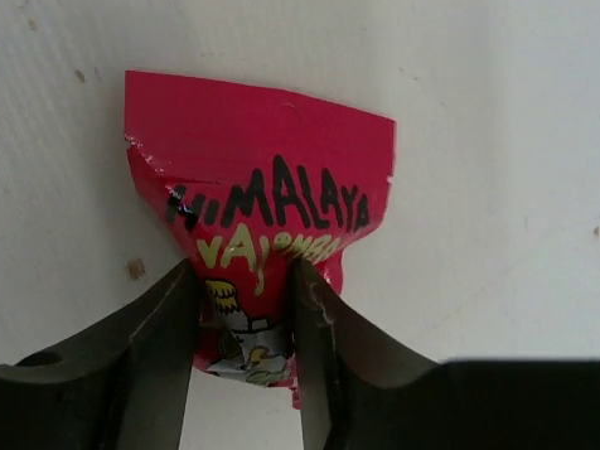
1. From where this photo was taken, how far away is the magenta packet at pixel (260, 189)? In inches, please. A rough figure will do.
From the viewpoint of this photo, the magenta packet at pixel (260, 189) is 5 in away.
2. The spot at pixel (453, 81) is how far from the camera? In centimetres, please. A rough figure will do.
Looking through the camera, the spot at pixel (453, 81) is about 17 cm away.
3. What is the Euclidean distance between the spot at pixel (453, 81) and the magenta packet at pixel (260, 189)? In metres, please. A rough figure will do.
The distance of the spot at pixel (453, 81) from the magenta packet at pixel (260, 189) is about 0.08 m.
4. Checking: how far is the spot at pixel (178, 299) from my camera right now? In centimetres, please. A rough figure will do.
From where the picture was taken, the spot at pixel (178, 299) is about 11 cm away.
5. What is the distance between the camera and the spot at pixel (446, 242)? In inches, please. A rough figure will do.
The camera sees the spot at pixel (446, 242) at a depth of 7 in.
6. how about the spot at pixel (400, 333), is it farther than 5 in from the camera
Yes.
